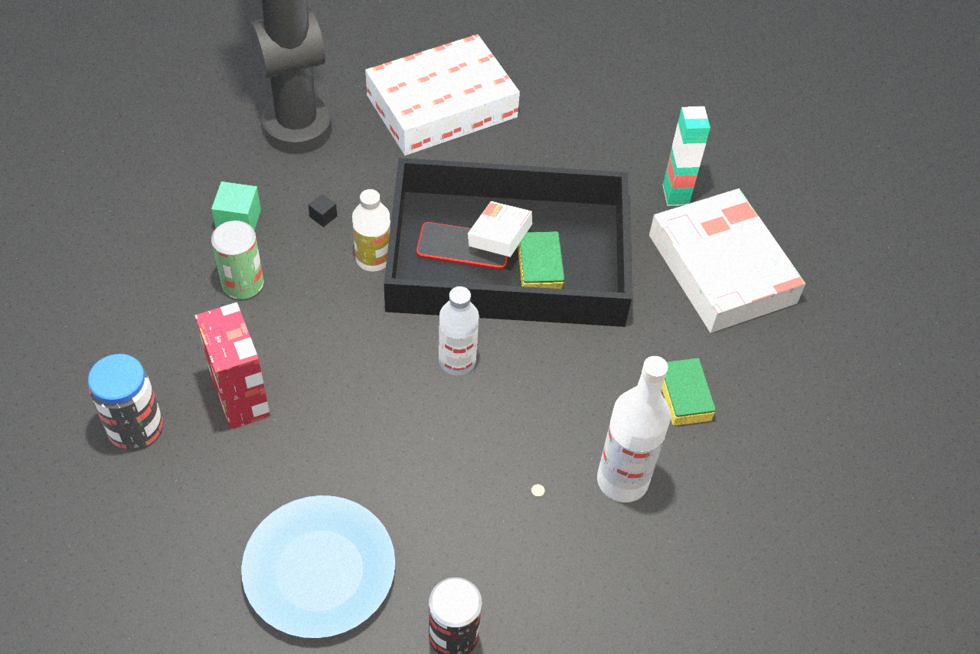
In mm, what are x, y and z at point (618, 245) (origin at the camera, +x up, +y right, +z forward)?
(134, 210, 1982)

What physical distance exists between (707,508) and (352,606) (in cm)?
52.2

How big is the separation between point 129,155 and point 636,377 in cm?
94.7

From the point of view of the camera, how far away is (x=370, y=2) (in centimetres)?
232.1

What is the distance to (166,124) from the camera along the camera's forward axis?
2.116 meters

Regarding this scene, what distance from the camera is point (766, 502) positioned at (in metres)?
1.746

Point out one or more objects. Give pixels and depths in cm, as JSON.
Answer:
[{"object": "bottle", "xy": [458, 333], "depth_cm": 175.4}]

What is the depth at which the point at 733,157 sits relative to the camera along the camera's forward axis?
2132 millimetres

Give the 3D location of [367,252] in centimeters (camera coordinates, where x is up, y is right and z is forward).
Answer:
(11.8, -19.4, 191.3)

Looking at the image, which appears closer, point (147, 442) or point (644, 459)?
point (644, 459)

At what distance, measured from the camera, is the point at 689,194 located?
6.691ft

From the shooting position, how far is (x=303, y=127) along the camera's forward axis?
2.076 meters

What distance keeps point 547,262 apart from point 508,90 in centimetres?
36.3

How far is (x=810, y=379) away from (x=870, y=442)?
13.2 cm

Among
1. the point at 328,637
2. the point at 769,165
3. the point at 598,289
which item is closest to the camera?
the point at 328,637

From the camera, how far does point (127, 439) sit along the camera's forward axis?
5.634ft

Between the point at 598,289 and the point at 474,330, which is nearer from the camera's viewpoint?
the point at 474,330

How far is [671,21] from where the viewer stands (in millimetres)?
2329
